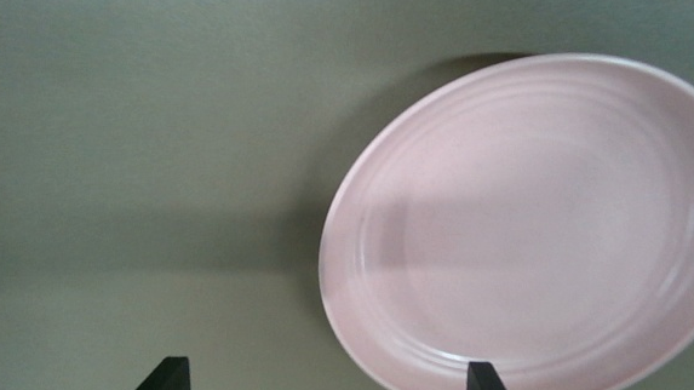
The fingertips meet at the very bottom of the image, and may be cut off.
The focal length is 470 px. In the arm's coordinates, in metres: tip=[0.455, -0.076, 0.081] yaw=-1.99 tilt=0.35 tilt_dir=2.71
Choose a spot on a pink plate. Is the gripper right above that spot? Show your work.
Pink plate: at (539, 224)
Spot straight below the gripper: (337, 276)
Error right in the picture ≈ 0.101 m
Error up in the picture ≈ 0.019 m
Picture right, in the arm's axes = (cos(yaw), sin(yaw)) = (cos(-1.99), sin(-1.99)) = (-0.407, -0.913)
Picture up, in the arm's axes = (-sin(yaw), cos(yaw)) = (0.913, -0.407)
Move = error right × picture right + error up × picture up = 0.101 × (-0.407, -0.913) + 0.019 × (0.913, -0.407) = (-0.024, -0.100) m
Goal = tip + move = (0.455, -0.076) + (-0.024, -0.100) = (0.431, -0.176) m
Distance to move = √((-0.024)² + (-0.100)²) = 0.103 m
Lined up (within 0.02 m)? 0.103 ≥ 0.02, so no
